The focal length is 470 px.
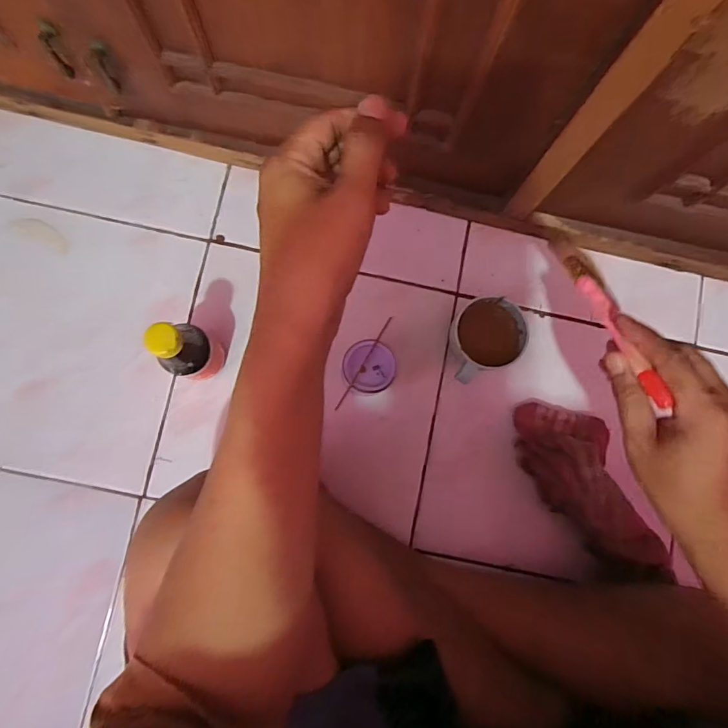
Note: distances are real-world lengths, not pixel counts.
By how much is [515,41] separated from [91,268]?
1.604 ft

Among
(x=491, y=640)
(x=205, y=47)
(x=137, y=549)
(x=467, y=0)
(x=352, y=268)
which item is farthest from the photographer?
(x=491, y=640)

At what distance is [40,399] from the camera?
1.659ft

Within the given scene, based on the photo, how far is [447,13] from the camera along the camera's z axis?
319 millimetres

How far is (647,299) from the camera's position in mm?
591

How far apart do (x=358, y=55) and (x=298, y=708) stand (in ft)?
1.598

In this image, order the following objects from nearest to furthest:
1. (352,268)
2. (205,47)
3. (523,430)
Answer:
(352,268) → (205,47) → (523,430)

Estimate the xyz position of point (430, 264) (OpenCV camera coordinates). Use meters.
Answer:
(0.081, -0.121, 0.570)

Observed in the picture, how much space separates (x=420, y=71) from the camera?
0.374 meters

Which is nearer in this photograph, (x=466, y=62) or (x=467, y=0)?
(x=467, y=0)

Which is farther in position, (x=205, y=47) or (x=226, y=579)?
(x=205, y=47)

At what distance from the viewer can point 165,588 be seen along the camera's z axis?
0.270 metres

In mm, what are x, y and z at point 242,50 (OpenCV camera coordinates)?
(-106, -273, 408)

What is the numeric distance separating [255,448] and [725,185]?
482 mm

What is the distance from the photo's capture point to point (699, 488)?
29.8cm

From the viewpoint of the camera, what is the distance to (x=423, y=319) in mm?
561

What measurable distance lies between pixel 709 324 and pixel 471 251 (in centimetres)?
31.2

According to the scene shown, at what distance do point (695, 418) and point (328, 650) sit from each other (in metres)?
0.292

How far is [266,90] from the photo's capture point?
1.465ft

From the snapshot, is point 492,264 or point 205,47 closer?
point 205,47

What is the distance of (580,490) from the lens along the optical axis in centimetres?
46.3

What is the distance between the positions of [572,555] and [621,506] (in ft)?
0.344

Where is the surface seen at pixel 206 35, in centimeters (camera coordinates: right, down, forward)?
(-13.0, -27.1, 38.7)
